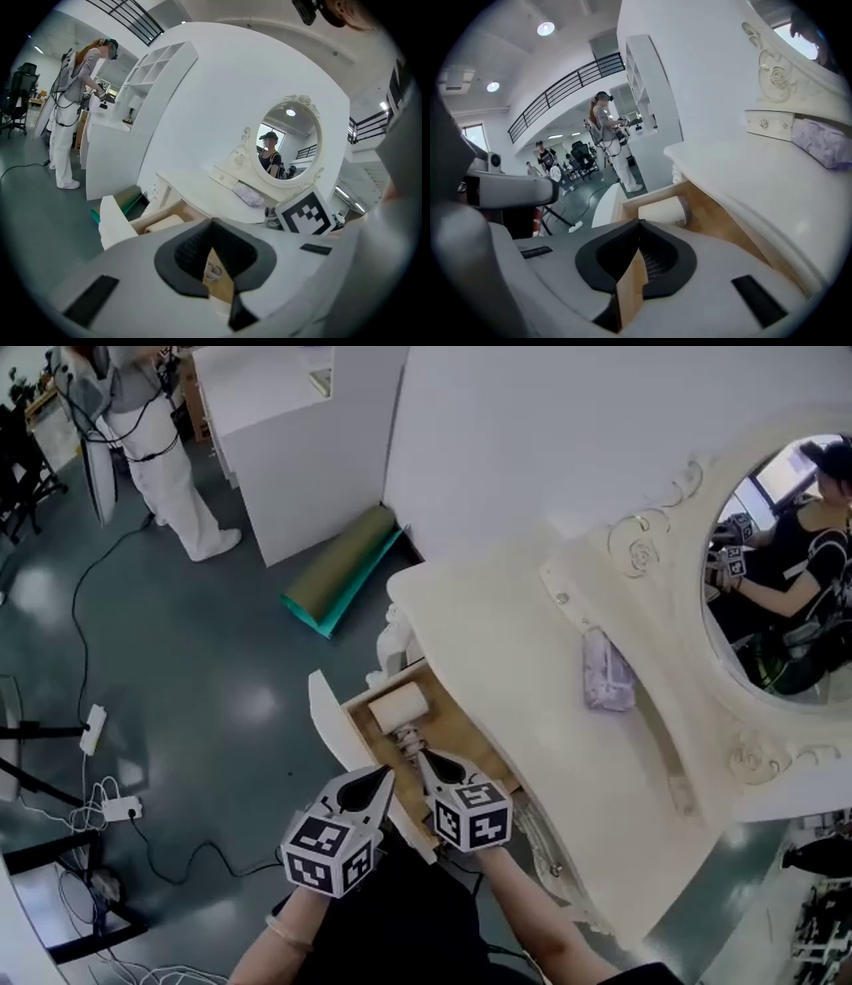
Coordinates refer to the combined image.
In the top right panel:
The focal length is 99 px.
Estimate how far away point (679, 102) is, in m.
0.817
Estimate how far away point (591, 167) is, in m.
2.778
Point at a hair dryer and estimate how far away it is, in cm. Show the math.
Pixel: (660, 211)
Endpoints: (645, 205), (691, 213)
Span in the image = sqrt((691 - 645)^2 + (213 - 205)^2) = 47 px
True span: about 10.6 cm
Distance from the camera = focal length * true span / span in the image = 99 * 10.6 / 47 = 22.3 cm
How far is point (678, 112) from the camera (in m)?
0.933
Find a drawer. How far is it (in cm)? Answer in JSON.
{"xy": [721, 221], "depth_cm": 18.3}
